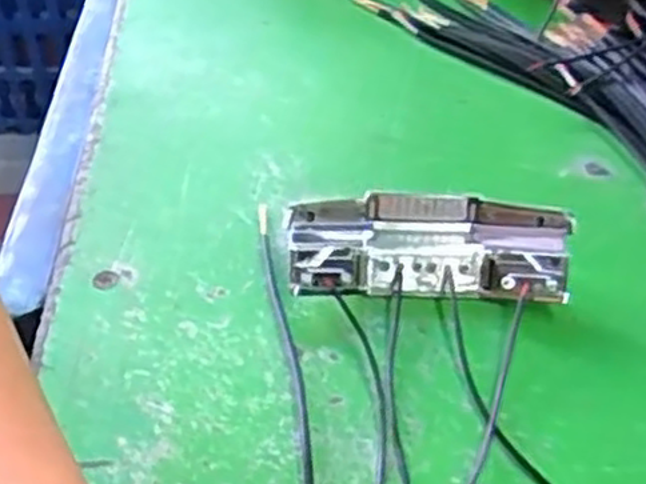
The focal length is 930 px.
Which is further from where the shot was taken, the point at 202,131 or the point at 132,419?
the point at 202,131

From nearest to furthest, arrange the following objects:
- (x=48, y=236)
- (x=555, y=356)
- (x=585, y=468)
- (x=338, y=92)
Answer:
(x=585, y=468), (x=555, y=356), (x=48, y=236), (x=338, y=92)

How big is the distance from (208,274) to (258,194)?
0.048 meters

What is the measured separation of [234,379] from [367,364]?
45mm

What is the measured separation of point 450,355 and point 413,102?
0.487 ft

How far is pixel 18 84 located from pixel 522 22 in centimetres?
73.0

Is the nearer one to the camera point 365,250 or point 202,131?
point 365,250

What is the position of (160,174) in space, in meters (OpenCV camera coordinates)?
(-0.068, -0.029, 0.389)

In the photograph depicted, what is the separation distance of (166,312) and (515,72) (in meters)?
0.208

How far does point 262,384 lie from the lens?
30.9 cm

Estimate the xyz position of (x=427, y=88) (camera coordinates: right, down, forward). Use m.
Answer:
(0.048, -0.071, 0.433)

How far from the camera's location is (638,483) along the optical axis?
28.6cm

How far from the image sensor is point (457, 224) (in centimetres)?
34.6

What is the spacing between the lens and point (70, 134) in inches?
17.16

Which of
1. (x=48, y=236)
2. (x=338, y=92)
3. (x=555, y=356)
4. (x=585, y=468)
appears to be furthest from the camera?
(x=338, y=92)

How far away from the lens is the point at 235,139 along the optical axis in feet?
1.333

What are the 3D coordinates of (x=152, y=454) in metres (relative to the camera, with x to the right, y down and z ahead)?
(-0.053, 0.066, 0.288)

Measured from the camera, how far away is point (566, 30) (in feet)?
1.511

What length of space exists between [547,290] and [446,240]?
0.040 meters

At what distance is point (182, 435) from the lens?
29.4 cm

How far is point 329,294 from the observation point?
330 millimetres

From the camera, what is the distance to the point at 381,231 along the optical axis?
1.136ft
